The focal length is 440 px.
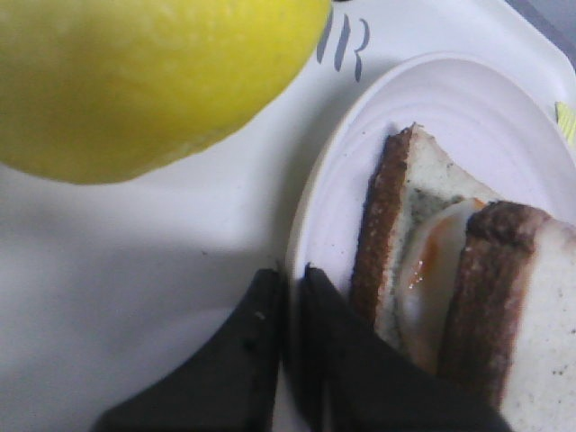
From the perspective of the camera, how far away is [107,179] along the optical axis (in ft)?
0.291

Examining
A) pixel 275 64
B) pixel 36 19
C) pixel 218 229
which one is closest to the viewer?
pixel 36 19

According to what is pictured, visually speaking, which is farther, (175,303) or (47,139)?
(175,303)

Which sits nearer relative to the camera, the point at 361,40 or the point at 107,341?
the point at 107,341

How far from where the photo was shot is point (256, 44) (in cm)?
7.8

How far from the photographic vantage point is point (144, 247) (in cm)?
12.3

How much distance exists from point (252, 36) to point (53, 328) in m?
0.083

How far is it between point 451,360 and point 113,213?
0.105 meters

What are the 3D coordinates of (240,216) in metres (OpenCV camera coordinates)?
(-0.016, 0.007, 0.146)

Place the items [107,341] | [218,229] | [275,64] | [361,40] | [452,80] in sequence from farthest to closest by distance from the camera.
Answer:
[361,40], [452,80], [218,229], [107,341], [275,64]

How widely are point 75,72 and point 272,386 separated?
0.066 m

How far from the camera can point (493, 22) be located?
281 millimetres

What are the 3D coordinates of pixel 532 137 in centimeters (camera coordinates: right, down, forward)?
(11.3, -2.7, 20.7)

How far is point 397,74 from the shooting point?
0.492ft

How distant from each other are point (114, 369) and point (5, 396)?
0.024 m

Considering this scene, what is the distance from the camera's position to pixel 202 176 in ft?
0.456

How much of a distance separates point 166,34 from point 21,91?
24 mm

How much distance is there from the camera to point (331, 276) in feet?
0.496

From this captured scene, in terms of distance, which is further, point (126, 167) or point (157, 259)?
point (157, 259)

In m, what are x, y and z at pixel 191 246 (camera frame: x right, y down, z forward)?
(-0.029, 0.015, 0.132)

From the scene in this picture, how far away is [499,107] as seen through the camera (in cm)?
19.6

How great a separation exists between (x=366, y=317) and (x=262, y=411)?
8.7 centimetres

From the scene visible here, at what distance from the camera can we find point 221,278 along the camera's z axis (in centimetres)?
13.7
